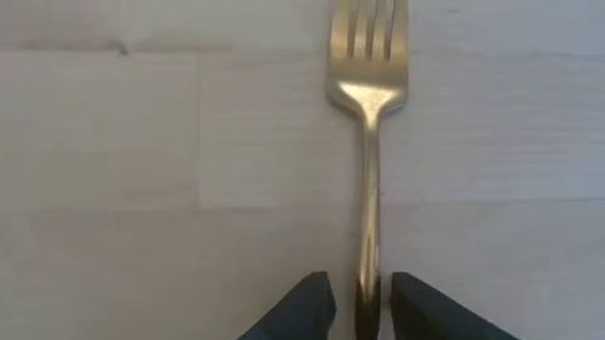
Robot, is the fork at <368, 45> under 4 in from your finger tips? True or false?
True

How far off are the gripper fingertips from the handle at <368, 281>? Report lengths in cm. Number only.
0.4

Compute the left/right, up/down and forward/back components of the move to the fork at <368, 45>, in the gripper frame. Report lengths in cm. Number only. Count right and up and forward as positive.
0.1, 6.3, 3.1

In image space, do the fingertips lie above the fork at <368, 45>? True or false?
False

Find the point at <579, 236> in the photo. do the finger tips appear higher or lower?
Lower

